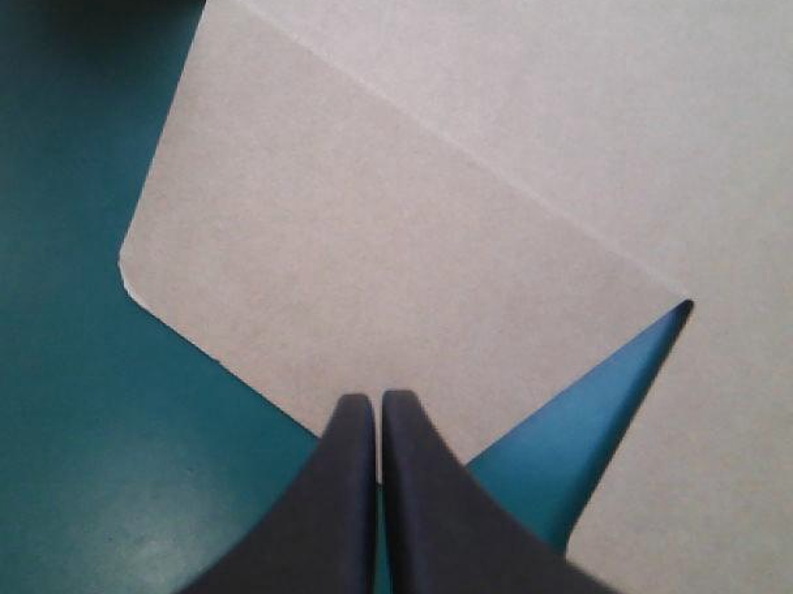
### Along the line the hand is pointing, how far ahead of the fingertips does the teal-green cover at (50, 446) lie?
(A) 5.7 centimetres (B) 4.0 centimetres
(A) 5.7 centimetres

### Q: Based on the wrist camera image, which vertical direction must the end effector shift to point directly at the teal-green cover at (50, 446)?
(A) down (B) up
(A) down

### Would you say the teal-green cover at (50, 446) is left or right of the gripper?
(A) right (B) left
(B) left

